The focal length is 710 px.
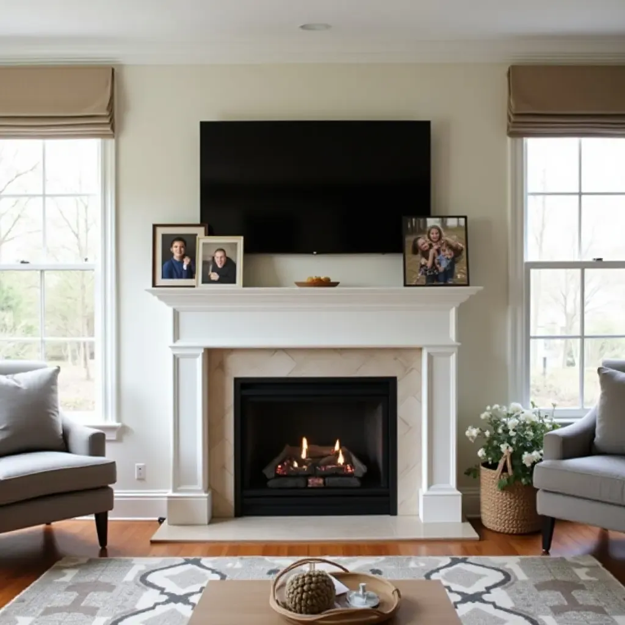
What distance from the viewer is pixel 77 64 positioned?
13.3 ft

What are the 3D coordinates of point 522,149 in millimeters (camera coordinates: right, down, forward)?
(1200, -935, 4086)

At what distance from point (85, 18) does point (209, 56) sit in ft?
2.30

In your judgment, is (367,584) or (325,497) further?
(325,497)

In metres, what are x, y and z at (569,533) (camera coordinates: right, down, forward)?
(1.36, 1.17, 3.79)

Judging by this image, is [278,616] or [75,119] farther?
[75,119]

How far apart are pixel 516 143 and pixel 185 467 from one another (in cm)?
261

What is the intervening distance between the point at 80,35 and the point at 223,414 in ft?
7.33

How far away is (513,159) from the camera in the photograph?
4078 mm

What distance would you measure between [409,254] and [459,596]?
1.79 m

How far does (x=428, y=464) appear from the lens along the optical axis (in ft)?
12.8

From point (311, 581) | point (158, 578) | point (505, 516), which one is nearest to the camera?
point (311, 581)

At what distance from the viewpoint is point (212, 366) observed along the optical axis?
3.99 meters

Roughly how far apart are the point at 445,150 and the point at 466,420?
1.56m

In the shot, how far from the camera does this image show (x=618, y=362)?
3873 millimetres

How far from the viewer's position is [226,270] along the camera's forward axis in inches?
154

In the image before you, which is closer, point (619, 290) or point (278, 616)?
point (278, 616)

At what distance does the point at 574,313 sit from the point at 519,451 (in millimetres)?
971

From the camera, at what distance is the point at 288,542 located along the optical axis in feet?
11.9

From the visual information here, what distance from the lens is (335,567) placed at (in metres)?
3.22

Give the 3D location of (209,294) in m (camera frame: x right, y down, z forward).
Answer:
(-0.55, -0.10, 3.80)

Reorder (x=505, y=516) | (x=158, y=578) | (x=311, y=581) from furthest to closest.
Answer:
(x=505, y=516) > (x=158, y=578) > (x=311, y=581)

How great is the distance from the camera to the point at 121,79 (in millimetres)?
4070
